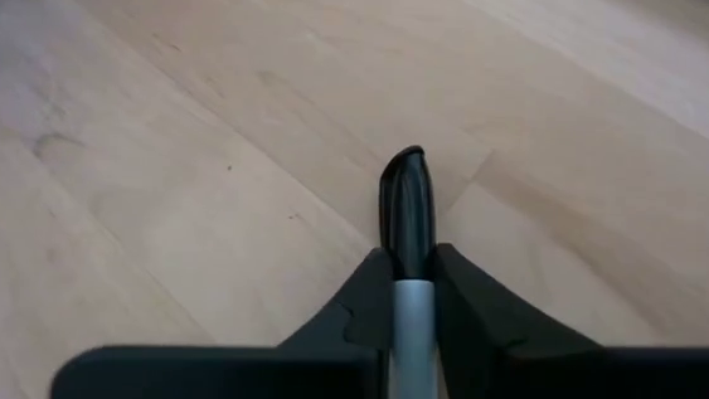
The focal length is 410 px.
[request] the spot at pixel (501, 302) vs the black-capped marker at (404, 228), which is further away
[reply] Farther: the black-capped marker at (404, 228)
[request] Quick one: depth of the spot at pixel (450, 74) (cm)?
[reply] I'd estimate 11.0 cm.
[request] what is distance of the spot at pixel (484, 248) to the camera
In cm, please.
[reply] Approximately 9.5 cm.
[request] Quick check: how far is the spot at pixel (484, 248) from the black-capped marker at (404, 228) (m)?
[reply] Around 0.019 m.
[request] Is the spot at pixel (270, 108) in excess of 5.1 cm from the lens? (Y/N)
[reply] Y
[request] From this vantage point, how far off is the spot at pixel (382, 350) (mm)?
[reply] Estimated at 65 mm.
